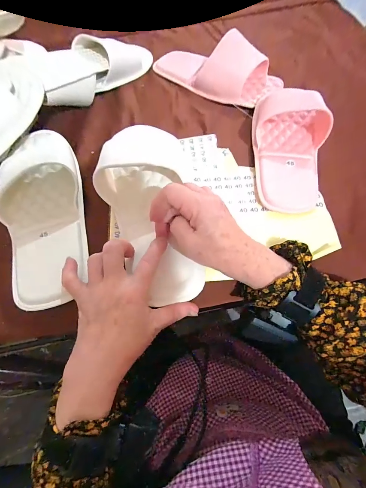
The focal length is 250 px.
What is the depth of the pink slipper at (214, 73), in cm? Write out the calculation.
Edges: (152, 66), (269, 66)
Physical span parallel to the image plane ≈ 19.5 cm
Span in pixels = 269 - 152 = 117 px
Distance = focal length · physical span / span in pixels = 250 · 19.5 / 117 = 41.7 cm
